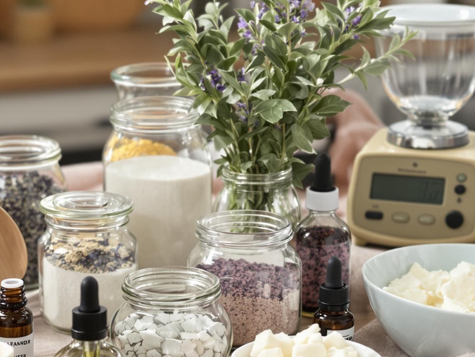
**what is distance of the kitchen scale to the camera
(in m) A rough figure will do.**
Depth: 1.5 meters.

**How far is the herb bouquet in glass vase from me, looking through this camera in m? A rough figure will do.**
1.3 meters or so.

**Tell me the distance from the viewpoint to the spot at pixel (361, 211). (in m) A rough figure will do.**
1.5 meters.

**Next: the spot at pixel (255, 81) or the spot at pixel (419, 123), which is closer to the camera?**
Should be the spot at pixel (255, 81).

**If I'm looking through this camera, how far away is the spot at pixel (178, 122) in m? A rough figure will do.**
It's about 1.4 meters away.

